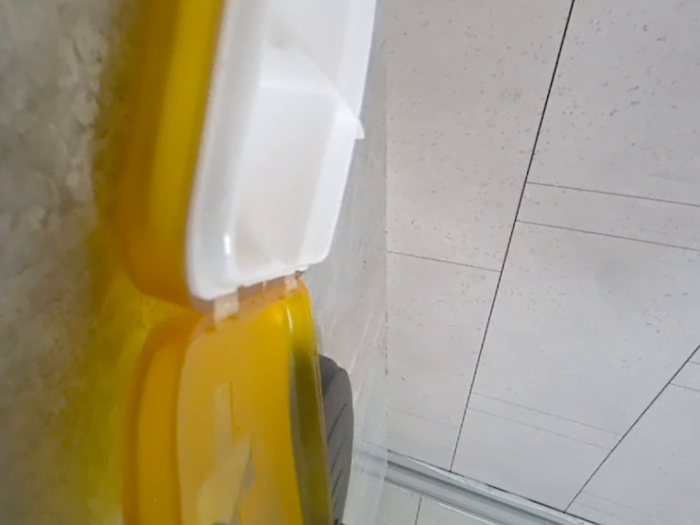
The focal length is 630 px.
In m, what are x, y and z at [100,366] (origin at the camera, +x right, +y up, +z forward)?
(-0.038, -0.015, 0.092)

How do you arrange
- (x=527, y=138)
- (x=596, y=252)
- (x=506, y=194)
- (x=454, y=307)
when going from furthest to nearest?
(x=454, y=307), (x=596, y=252), (x=506, y=194), (x=527, y=138)

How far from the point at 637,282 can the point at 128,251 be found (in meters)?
0.416

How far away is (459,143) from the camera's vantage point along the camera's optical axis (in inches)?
14.80

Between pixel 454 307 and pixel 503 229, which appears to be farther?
pixel 454 307

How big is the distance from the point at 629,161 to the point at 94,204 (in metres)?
0.334

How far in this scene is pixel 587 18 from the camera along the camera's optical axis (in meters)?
0.299

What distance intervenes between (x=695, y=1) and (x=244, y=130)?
261 mm

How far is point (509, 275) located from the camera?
0.476 meters

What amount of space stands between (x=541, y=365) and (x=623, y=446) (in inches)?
4.94

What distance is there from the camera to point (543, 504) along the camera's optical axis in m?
0.821

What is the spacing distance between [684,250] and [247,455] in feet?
1.164

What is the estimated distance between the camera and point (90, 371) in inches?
3.49

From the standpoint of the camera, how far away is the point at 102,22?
0.239 ft

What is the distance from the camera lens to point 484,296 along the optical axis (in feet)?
1.663

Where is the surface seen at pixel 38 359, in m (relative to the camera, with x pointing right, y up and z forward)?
(-0.039, -0.012, 0.075)

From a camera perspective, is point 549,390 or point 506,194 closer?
point 506,194

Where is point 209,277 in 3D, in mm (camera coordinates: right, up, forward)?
(-20, -2, 87)

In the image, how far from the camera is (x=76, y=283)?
80 millimetres

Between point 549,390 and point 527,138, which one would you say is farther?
point 549,390

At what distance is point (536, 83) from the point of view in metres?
0.332

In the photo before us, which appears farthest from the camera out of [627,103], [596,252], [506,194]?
[596,252]

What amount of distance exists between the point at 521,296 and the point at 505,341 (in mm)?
68
